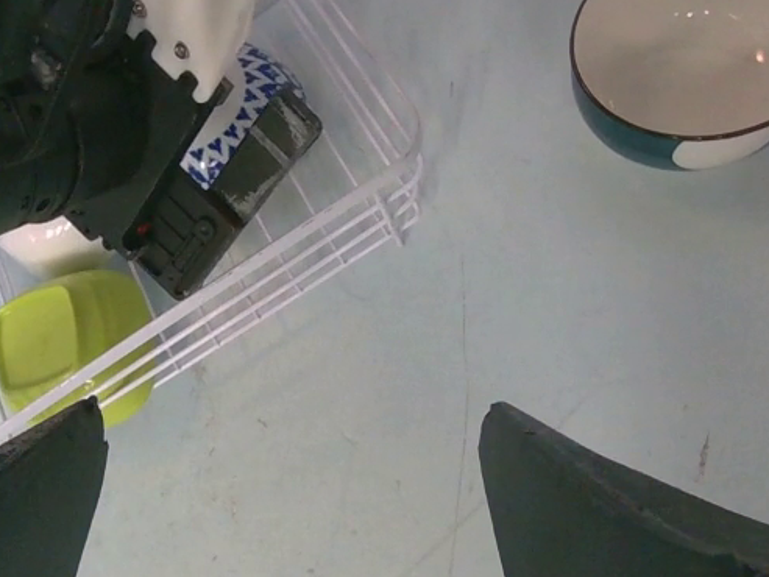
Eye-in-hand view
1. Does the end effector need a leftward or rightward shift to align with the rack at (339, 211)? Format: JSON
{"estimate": "right"}
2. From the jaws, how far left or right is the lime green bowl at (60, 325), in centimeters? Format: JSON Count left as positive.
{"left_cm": 13.4}
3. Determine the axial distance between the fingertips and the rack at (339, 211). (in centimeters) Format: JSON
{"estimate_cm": 22.1}
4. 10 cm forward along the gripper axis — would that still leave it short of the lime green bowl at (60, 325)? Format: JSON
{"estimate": true}
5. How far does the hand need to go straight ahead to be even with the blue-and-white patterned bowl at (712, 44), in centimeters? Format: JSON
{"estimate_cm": 25.0}
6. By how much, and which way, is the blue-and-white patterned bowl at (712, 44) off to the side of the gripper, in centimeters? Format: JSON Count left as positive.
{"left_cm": -21.4}
